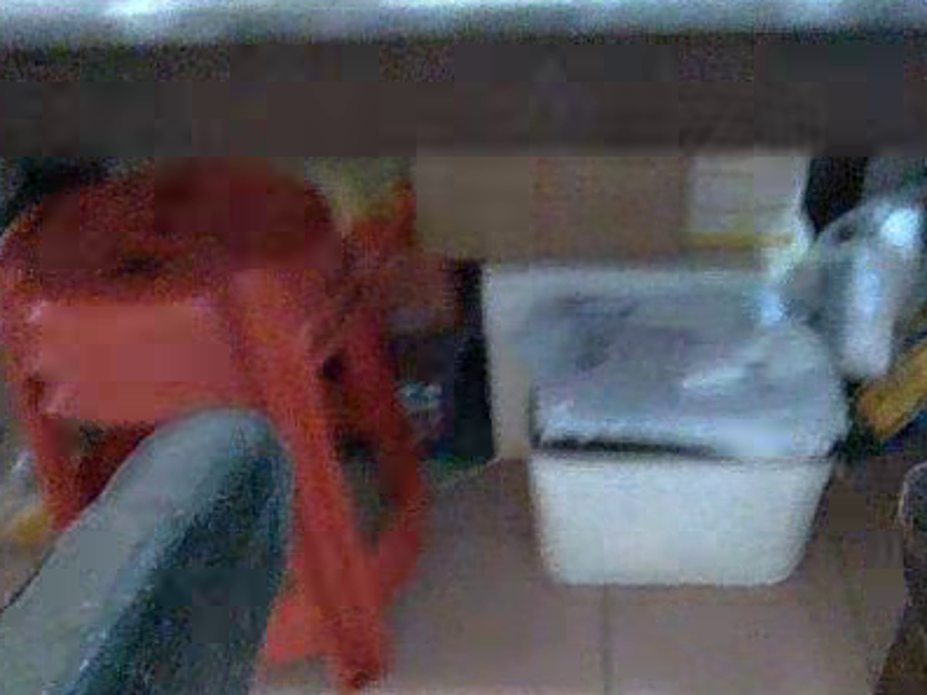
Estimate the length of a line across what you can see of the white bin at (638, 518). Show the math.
Physical span ≈ 29.2 cm
Endpoints: (537, 516), (811, 523)
Span in the image = √((811 - 537)² + (523 - 516)²) = 274 px
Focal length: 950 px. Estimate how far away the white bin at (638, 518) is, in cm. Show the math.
Distance = focal length · physical span / span in the image = 950 · 29.2 / 274 = 101.2 cm
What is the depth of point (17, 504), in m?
1.161
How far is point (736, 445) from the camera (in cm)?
92.9
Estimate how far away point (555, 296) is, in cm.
109.9
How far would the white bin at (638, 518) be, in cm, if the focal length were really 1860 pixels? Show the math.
Distance = focal length · physical span / span in the image = 1860 · 29.2 / 274 = 198.2 cm
